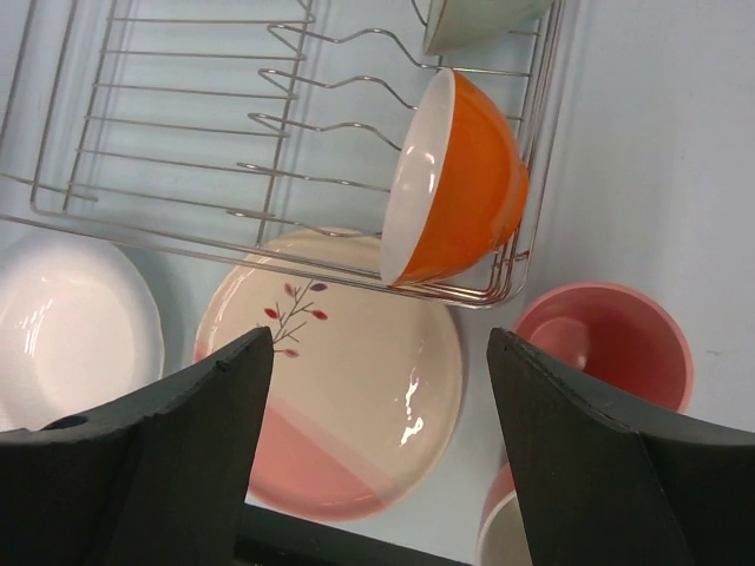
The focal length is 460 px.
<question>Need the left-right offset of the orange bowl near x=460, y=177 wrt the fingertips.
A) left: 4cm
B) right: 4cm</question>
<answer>B)</answer>
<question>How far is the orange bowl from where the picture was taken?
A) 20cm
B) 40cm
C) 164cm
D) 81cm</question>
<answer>A)</answer>
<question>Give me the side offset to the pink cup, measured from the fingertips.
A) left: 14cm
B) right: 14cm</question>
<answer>B)</answer>
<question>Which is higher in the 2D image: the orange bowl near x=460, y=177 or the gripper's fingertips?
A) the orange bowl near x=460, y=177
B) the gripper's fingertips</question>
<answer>A)</answer>
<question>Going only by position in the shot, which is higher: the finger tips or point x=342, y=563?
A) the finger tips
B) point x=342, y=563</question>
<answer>A)</answer>
